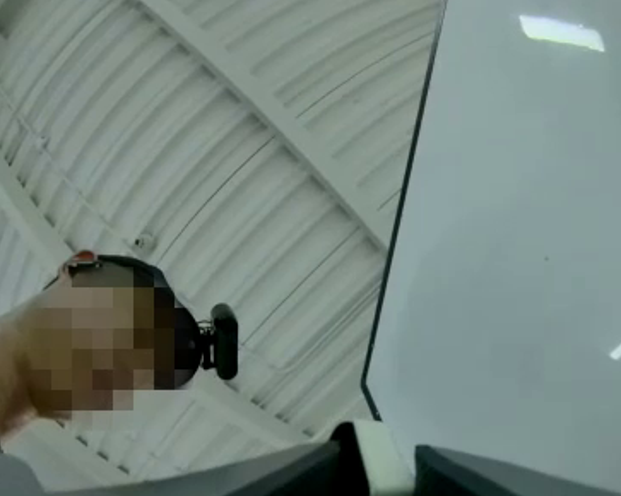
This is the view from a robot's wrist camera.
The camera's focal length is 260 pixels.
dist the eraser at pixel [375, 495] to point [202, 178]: 1737 mm
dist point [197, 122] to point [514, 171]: 1770 mm
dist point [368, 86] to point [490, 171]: 1686 mm
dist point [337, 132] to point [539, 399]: 1688 mm
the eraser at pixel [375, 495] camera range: 63 mm
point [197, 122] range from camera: 1558 mm
